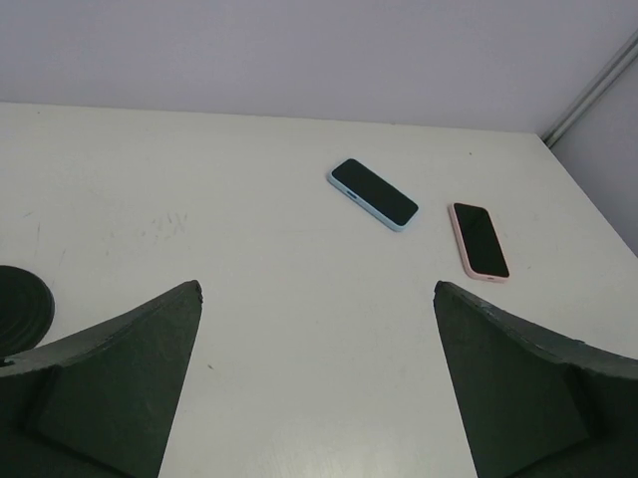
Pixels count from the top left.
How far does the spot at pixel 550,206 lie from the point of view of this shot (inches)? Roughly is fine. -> 30 in from the camera.
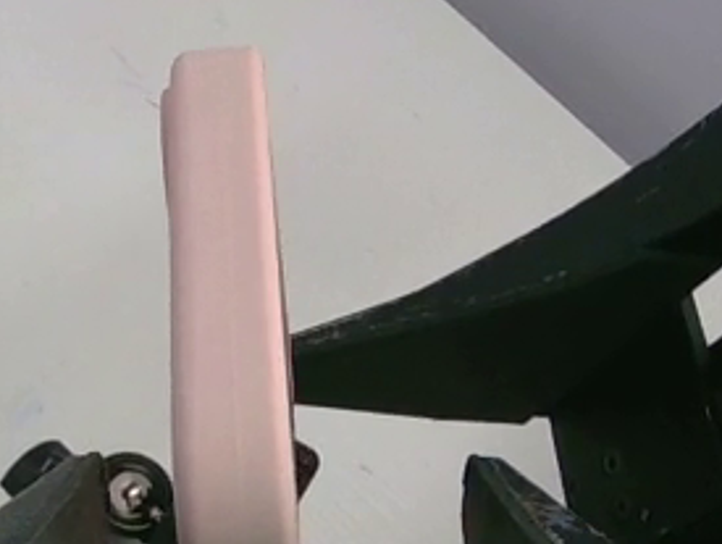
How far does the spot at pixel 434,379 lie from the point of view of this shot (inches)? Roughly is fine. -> 9 in from the camera.
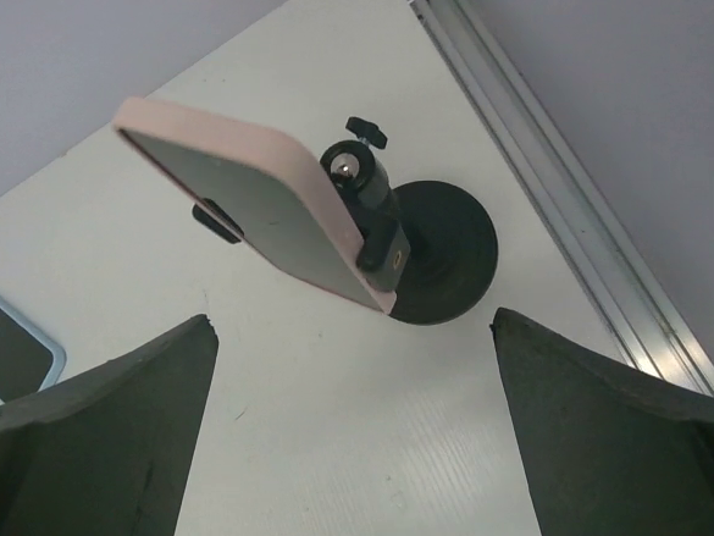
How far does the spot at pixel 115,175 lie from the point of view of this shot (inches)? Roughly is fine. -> 20 in from the camera.
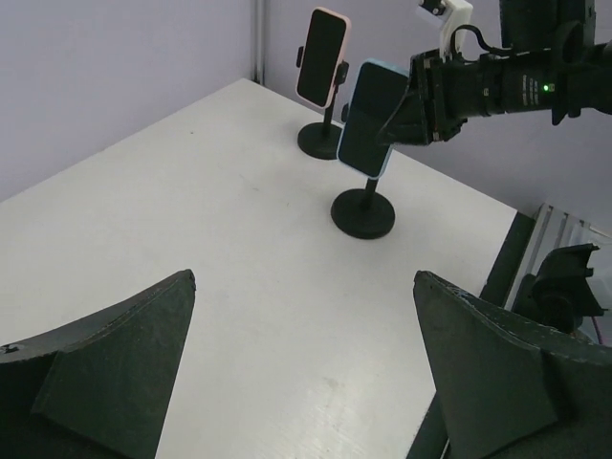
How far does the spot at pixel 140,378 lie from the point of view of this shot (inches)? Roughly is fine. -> 4 in from the camera.
